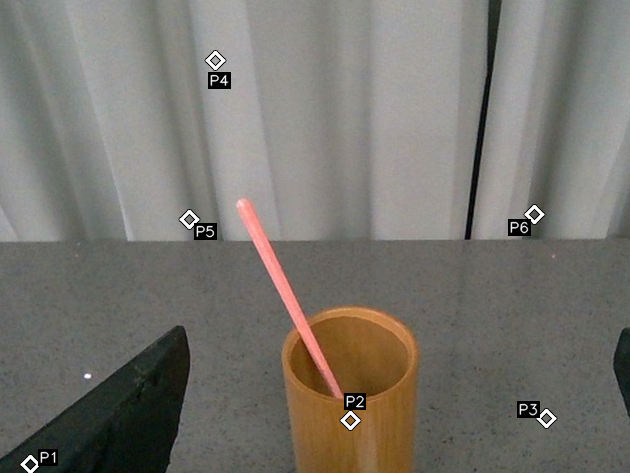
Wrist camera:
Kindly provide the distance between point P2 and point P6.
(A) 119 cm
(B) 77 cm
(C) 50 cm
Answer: C
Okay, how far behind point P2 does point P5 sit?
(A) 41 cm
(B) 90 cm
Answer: A
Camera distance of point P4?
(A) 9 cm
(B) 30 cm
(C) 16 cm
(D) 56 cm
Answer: D
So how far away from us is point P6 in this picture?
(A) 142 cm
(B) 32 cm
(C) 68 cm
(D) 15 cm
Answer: C
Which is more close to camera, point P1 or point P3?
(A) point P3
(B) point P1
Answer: B
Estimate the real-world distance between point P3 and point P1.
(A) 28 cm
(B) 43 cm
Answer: B
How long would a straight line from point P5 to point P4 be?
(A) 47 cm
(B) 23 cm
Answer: B
